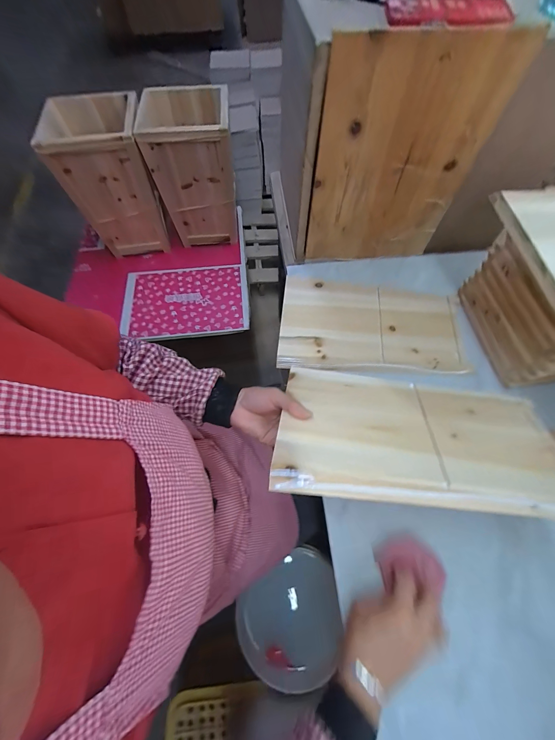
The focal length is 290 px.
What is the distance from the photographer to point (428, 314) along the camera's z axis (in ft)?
1.94

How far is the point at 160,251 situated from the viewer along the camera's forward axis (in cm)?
106.7

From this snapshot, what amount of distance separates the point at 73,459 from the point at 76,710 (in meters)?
0.14

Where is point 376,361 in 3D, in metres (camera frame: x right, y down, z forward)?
(0.191, -0.016, 0.553)

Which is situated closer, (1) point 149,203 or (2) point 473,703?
(2) point 473,703

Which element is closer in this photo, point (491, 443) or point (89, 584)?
point (89, 584)

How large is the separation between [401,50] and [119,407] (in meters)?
0.55

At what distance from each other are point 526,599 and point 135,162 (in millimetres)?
1230

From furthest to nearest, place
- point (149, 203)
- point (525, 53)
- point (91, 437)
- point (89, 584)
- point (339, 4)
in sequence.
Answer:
point (149, 203), point (339, 4), point (525, 53), point (91, 437), point (89, 584)

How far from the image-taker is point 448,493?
0.32 metres

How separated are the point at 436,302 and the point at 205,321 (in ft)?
2.18

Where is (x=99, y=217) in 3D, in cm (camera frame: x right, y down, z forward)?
(-57.2, -48.9, 91.9)

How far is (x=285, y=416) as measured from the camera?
1.315ft

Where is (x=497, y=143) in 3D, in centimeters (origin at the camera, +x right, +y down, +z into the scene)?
(38.7, -39.8, 50.4)

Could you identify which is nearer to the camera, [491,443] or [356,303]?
[491,443]

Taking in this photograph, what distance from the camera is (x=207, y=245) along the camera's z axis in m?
1.09

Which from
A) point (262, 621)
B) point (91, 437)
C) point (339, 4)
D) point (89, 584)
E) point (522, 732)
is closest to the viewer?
point (89, 584)

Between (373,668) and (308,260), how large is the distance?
2.290ft

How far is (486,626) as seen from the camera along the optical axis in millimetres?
397

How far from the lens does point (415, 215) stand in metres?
0.60

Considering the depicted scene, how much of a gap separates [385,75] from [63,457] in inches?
22.96

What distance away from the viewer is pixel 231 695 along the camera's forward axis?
0.64 m

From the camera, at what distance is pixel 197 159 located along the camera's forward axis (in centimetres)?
79.6
